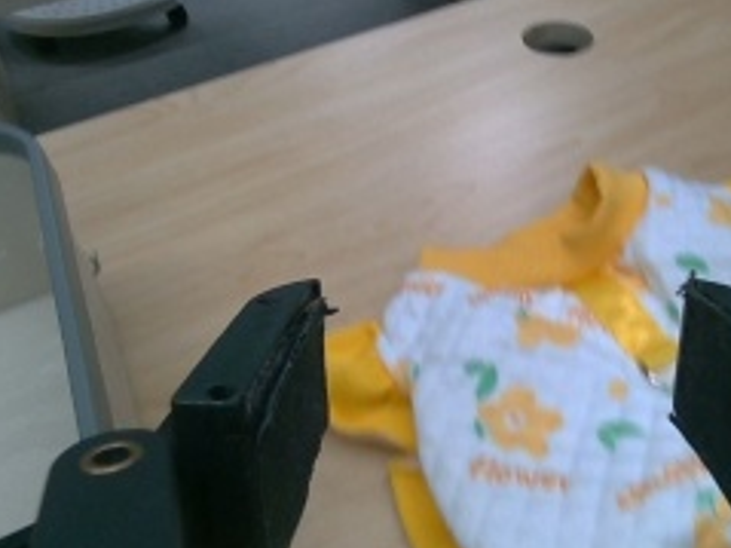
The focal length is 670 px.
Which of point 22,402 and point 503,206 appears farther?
point 503,206

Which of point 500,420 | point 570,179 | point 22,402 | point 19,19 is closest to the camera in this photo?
point 500,420

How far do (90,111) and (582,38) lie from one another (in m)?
1.254

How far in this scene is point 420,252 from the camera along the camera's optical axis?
32.6 centimetres

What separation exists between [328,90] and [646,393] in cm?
29.2

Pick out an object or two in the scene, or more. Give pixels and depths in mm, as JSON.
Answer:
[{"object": "garment", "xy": [582, 417], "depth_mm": 220}]

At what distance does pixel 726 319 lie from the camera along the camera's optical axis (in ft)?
0.267

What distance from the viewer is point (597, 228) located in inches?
10.96

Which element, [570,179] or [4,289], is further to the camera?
[570,179]

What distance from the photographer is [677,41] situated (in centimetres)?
44.0

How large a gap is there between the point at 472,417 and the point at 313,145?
223mm

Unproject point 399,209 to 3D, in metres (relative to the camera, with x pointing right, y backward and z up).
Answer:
(0.019, -0.350, 0.034)

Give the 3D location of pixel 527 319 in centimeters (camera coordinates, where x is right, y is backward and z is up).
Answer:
(6.4, -25.5, -1.8)

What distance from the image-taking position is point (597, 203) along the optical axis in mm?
290

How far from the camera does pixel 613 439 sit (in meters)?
0.210

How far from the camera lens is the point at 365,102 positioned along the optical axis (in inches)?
16.69

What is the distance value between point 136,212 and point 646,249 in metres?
0.261

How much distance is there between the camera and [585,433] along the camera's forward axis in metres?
0.215
